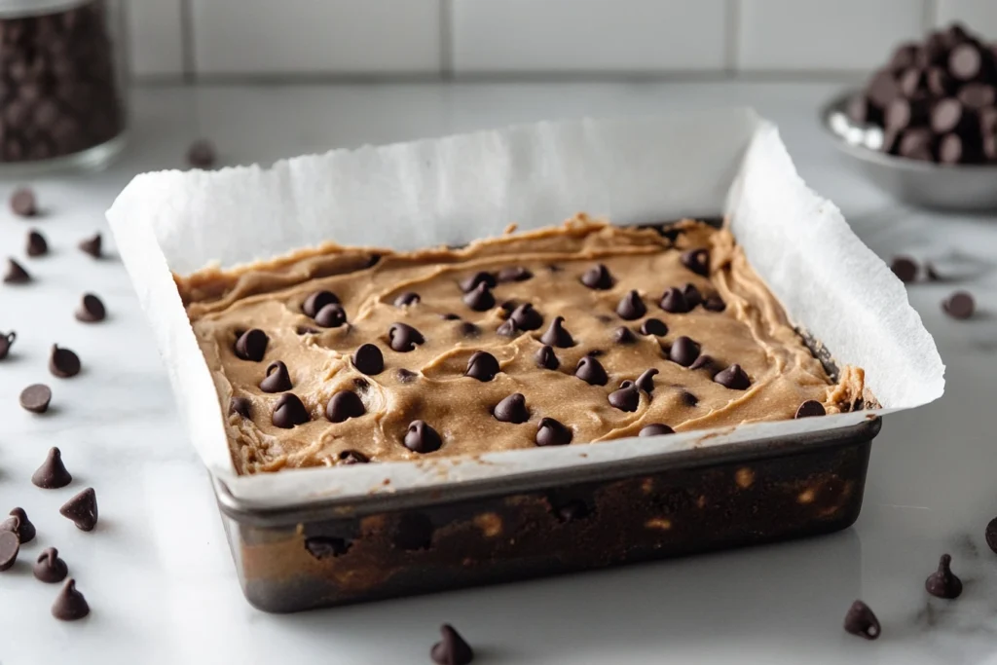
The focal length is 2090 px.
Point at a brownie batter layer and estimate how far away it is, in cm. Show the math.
Position in the image: (500, 346)
Endpoints: (206, 356), (860, 371)
Apparent size = √((860 − 206)² + (371 − 356)²) = 654 px
True size ≈ 19.4 cm
Distance from the camera = focal length × true size / apparent size = 2090 × 19.4 / 654 = 62.0 cm
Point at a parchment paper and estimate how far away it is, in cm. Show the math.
Position in the image: (527, 199)
Endpoints: (126, 258), (873, 258)
Apparent size = 873 − 126 = 747 px
True size ≈ 23.8 cm
Distance from the camera = focal length × true size / apparent size = 2090 × 23.8 / 747 = 66.6 cm
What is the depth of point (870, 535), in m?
0.578
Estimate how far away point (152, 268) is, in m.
0.585
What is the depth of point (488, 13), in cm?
86.2
